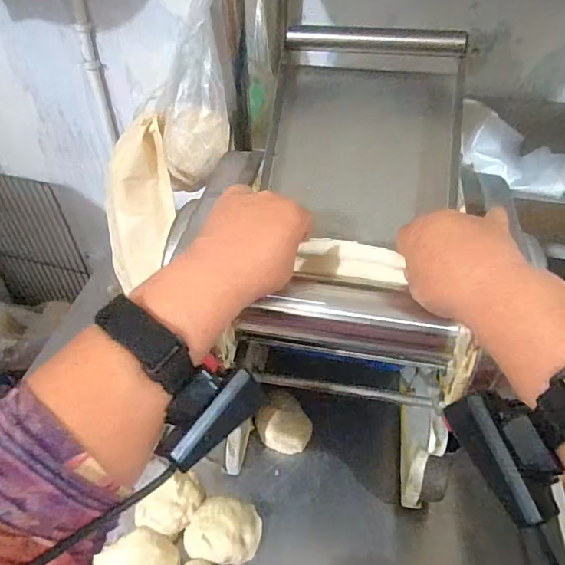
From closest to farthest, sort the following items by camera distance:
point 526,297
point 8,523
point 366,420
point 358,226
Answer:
point 8,523, point 526,297, point 358,226, point 366,420

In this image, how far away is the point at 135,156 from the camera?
1.758 ft

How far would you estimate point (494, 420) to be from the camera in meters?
0.256

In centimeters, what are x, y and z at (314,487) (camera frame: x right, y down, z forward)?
(4.0, 25.7, 59.6)

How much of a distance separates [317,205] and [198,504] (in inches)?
15.04

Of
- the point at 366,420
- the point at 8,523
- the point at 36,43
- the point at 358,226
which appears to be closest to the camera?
the point at 8,523

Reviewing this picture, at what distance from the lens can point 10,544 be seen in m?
0.210

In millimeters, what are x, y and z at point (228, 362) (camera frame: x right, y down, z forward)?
(-47, 68, 398)

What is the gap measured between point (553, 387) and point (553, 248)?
80.7 centimetres

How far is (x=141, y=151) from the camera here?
0.534 metres

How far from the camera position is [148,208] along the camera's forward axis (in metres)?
0.572

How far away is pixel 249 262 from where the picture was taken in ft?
1.032

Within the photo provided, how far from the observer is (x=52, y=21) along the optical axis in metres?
0.758

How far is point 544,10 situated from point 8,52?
0.910m

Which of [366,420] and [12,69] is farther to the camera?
[12,69]

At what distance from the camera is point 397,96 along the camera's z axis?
49.0 centimetres

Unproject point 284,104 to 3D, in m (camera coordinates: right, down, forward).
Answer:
(0.002, -0.195, 0.494)

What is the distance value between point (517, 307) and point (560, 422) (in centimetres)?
6.0

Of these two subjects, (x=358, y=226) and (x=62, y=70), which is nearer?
(x=358, y=226)

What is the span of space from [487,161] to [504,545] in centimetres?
44.5

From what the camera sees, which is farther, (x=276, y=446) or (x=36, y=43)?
(x=36, y=43)

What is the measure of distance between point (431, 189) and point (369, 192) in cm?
5.9

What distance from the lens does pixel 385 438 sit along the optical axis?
0.625 metres
